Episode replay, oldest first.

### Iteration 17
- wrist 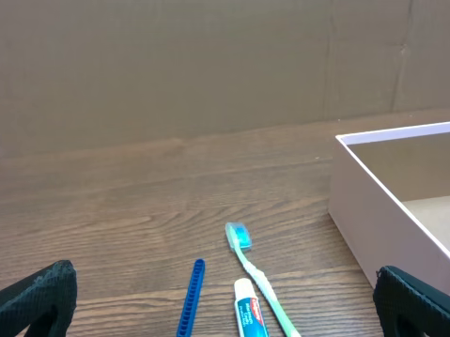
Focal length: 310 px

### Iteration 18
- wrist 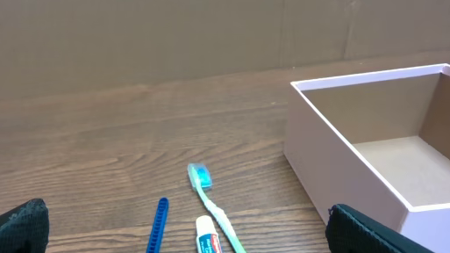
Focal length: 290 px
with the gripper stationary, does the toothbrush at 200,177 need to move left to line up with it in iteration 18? yes
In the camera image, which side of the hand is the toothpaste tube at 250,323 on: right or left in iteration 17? right
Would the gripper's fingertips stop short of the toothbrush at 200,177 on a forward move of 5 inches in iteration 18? yes
